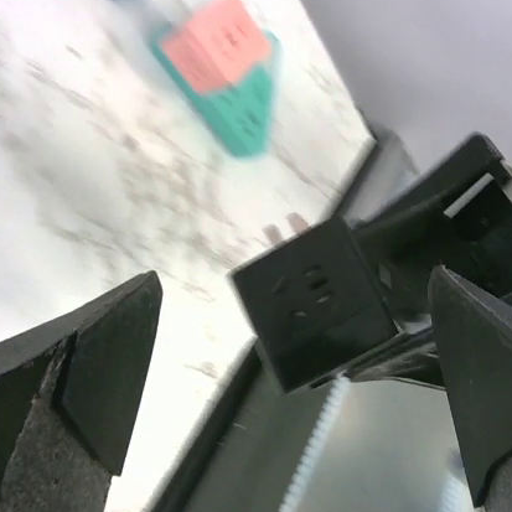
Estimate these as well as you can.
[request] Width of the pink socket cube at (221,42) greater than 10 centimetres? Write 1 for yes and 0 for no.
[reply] 0
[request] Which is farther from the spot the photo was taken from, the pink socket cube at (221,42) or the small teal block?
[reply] the small teal block
